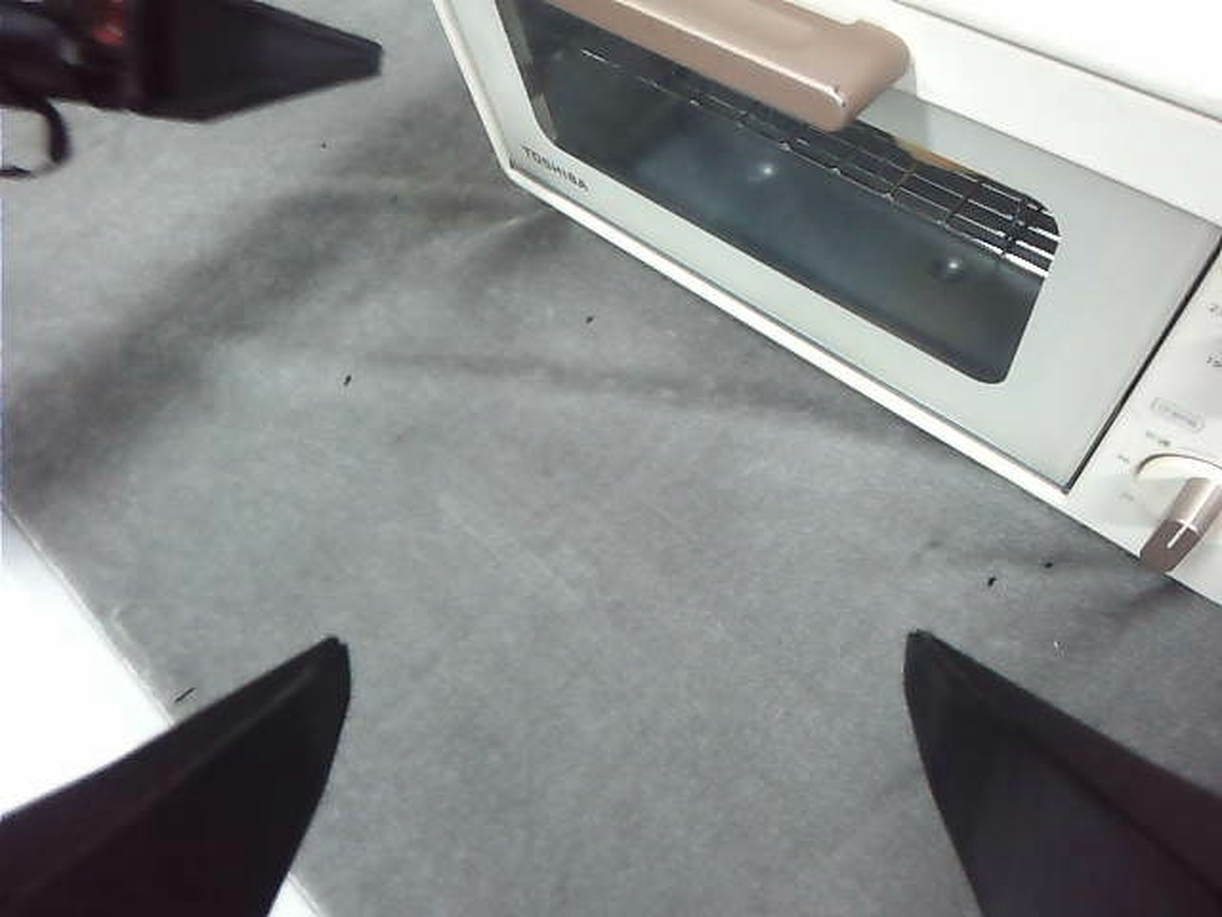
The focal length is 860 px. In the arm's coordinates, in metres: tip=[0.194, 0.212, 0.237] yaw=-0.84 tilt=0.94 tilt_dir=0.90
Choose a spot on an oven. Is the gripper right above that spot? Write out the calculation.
Oven: pixel (1127, 287)
Where the gripper would land: (760, 857)
Error right in the image ≈ 0.113 m
Error up in the image ≈ 0.114 m
Image right, in the arm's axes = (cos(yaw), sin(yaw)) = (cos(-0.84), sin(-0.84)) = (0.667, -0.745)
Image up, in the arm's axes = (-sin(yaw), cos(yaw)) = (0.745, 0.667)
Move = error right × image right + error up × image up = 0.113 × (0.667, -0.745) + 0.114 × (0.745, 0.667) = (0.160, -0.008) m
Goal = tip + move = (0.194, 0.212) + (0.160, -0.008) = (0.354, 0.204) m
Length of the move = √(0.160² + (-0.008)²) = 0.160 m
Lined up (within 0.02 m)? 0.160 ≥ 0.02, so no
